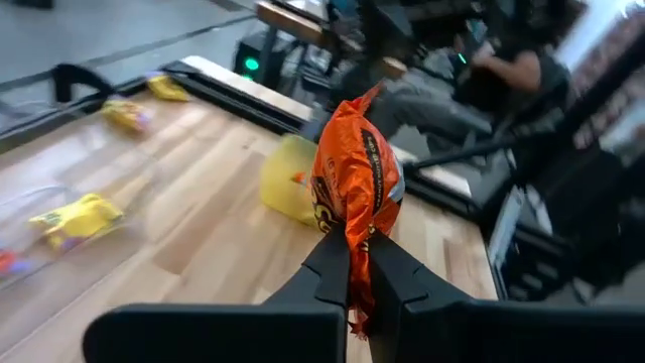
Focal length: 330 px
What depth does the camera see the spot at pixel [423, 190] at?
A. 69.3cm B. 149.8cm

A.

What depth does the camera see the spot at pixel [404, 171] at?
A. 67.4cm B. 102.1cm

A.

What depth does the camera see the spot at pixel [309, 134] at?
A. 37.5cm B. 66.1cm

B.

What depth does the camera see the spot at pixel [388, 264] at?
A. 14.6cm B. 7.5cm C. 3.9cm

B.

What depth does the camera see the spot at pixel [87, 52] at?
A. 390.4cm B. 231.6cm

B.

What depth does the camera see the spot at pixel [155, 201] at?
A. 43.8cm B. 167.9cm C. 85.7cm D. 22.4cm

A.

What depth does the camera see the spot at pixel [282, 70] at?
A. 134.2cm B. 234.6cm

B.

